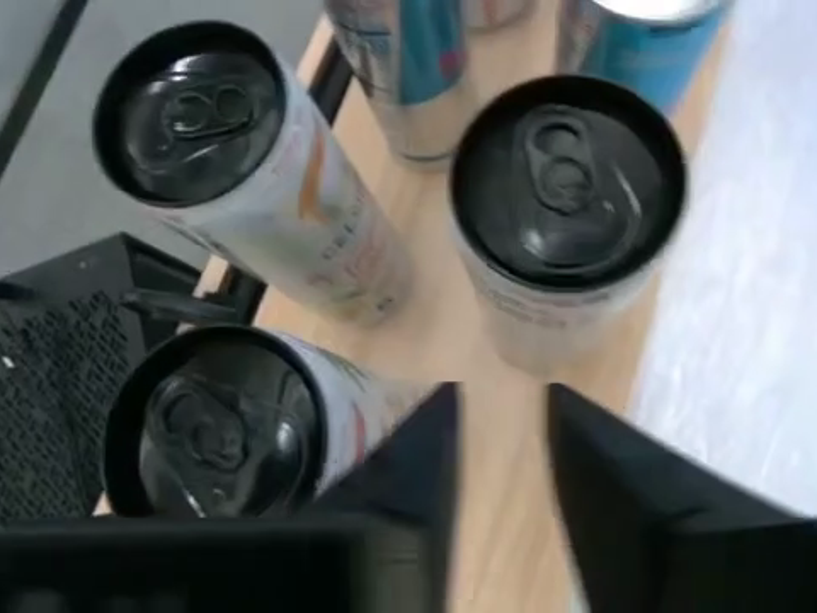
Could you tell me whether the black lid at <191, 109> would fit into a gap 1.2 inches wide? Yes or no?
no

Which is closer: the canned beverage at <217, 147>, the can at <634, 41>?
the canned beverage

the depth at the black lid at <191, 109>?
~5.8 inches

